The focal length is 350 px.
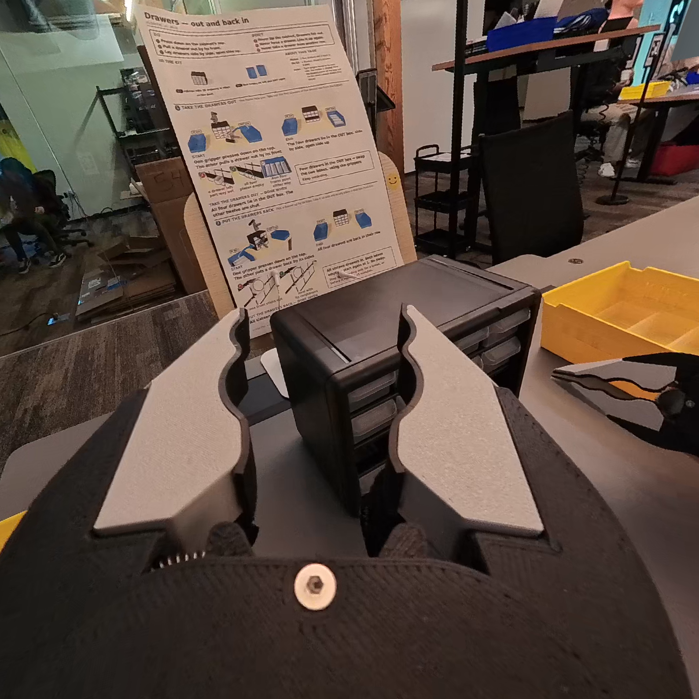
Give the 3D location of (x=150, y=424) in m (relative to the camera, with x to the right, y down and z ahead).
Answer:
(-0.046, 0.017, 0.079)

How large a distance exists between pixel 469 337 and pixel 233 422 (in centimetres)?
32.7

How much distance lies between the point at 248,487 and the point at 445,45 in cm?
619.9

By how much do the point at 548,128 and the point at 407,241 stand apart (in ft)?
2.940

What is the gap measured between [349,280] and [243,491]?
0.507m

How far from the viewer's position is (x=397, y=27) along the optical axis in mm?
2525

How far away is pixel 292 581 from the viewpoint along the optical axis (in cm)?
5.2

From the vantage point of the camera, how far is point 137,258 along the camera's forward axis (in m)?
2.957

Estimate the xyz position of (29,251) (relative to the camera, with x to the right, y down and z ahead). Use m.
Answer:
(-3.882, -1.197, 4.008)

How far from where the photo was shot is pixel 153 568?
0.184 feet

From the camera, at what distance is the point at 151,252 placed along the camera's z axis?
3.015m

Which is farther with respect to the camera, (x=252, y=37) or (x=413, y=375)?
(x=252, y=37)

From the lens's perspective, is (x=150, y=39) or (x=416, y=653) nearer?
(x=416, y=653)

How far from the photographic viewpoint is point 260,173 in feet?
1.572

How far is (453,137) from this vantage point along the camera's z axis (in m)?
1.938

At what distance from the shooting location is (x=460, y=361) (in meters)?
0.103

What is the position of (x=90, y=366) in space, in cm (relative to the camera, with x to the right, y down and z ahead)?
(-158.5, 9.8, 206.3)

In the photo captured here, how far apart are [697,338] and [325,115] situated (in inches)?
26.44

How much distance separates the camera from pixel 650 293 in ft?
2.131

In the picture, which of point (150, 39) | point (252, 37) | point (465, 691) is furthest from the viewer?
point (252, 37)

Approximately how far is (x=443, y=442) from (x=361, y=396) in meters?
0.245

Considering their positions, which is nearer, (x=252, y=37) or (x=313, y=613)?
(x=313, y=613)

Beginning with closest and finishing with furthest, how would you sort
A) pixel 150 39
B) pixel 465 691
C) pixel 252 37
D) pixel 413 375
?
pixel 465 691 → pixel 413 375 → pixel 150 39 → pixel 252 37
